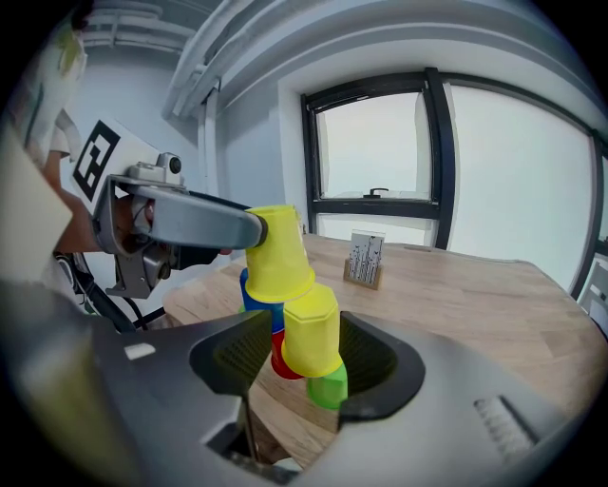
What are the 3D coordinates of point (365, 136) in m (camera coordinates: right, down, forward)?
(0.401, -0.707, 0.807)

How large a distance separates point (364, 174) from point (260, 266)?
1028 mm

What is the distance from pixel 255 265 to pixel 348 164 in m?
1.064

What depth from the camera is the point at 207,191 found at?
104.8cm

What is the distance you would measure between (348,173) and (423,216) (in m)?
0.582

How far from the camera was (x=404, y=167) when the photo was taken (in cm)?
74.7

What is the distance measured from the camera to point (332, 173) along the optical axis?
1029 mm

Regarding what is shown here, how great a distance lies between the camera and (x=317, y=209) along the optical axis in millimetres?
1097

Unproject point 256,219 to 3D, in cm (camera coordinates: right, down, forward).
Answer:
(-3.6, -1.5, 9.8)

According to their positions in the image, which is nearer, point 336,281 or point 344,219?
point 336,281

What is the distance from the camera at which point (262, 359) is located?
8.1 cm

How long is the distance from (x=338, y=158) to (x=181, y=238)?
1.124 metres

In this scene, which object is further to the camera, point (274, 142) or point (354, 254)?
point (274, 142)

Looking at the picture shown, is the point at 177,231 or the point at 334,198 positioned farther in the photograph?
the point at 334,198

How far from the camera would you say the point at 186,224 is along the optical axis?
2.99 inches

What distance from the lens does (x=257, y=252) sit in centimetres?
11.2

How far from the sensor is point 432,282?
1.045ft
